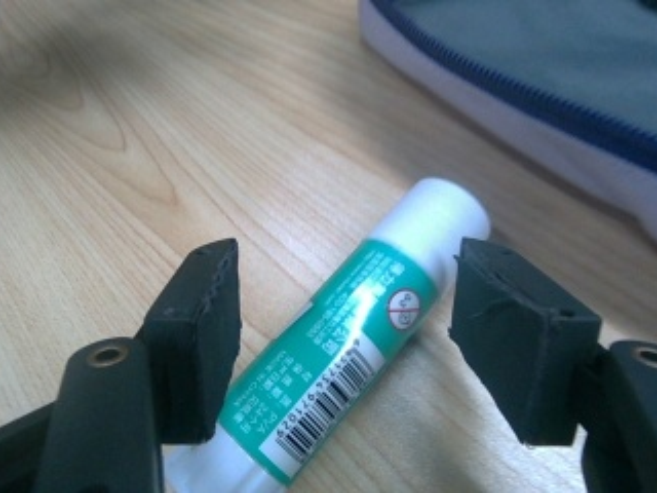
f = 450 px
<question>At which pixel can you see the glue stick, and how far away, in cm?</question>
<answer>(341, 339), 10.8 cm</answer>
